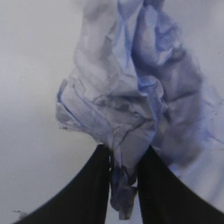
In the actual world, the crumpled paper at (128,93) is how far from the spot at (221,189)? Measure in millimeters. About 98 mm apart.
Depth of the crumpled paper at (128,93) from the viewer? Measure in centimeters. Around 10.7 cm.
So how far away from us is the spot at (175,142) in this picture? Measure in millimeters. It's 136 mm away.
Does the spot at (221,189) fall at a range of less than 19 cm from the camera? Yes
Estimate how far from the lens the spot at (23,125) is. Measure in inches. 5.5 in.
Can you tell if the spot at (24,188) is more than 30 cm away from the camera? No
